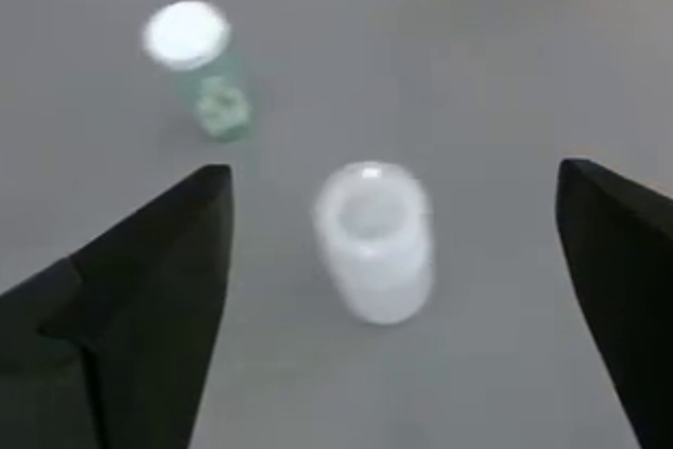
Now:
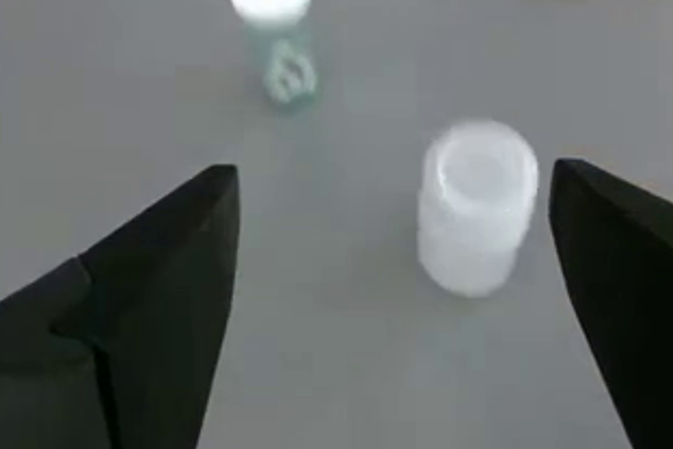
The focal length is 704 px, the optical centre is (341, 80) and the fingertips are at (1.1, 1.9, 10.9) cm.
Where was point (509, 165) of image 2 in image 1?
[398, 203]
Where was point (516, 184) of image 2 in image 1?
[406, 221]
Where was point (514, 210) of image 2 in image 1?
[408, 243]
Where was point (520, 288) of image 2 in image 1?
[436, 315]
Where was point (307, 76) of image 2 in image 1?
[239, 108]
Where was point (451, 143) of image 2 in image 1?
[342, 188]
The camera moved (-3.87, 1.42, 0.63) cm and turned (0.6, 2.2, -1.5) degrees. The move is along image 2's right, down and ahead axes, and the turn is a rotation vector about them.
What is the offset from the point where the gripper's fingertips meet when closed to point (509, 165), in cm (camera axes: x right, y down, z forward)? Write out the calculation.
Same point in image 1: (398, 203)
Lens distortion: small
Corrected for the turn = (398, 203) rotated by (-0.6, -2.2, 1.5) degrees = (368, 211)
Shift in x = 368 - 509 = -141 px
Pixels from centre = 368 - 341 = 27 px
Depth = (focal length * move right - pixels from centre * move ahead) / shift = (704 * (-3.87) - 27 * 0.63) / (-141) = (-2724.48 - 17.01) / (-141) = -2741.49 / (-141) = 19.4 cm
Right of the camera = (x - centre x) * depth / focal length = (509 - 341) * 19.4 / 704 = 4.6 cm
Down from the camera = (y - centre y) * depth / focal length = (165 - 80) * 19.4 / 704 = 2.3 cm
From the fingertips = (right, down, depth) - fingertips = (4.6, 2.3, 19.4) - (1.1, 1.9, 10.9) = (3.5, 0.4, 8.5) cm
Would closing now pinch that exact spot? no
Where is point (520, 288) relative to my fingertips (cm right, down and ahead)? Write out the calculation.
Same point in image 1: (436, 315)
Lens distortion: small
Corrected for the turn = (436, 315) rotated by (-0.6, -2.2, 1.5) degrees = (403, 324)
Shift in x = 403 - 520 = -117 px
Pixels from centre = 403 - 341 = 62 px
Depth = (focal length * move right - pixels from centre * move ahead) / shift = (704 * (-3.87) - 62 * 0.63) / (-117) = (-2724.48 - 39.06) / (-117) = -2763.54 / (-117) = 23.6 cm
Right of the camera = (x - centre x) * depth / focal length = (520 - 341) * 23.6 / 704 = 6.0 cm
Down from the camera = (y - centre y) * depth / focal length = (288 - 80) * 23.6 / 704 = 7.0 cm
From the fingertips = (right, down, depth) - fingertips = (6.0, 7.0, 23.6) - (1.1, 1.9, 10.9) = (4.9, 5.1, 12.7) cm
Would closing now pinch that exact spot? no
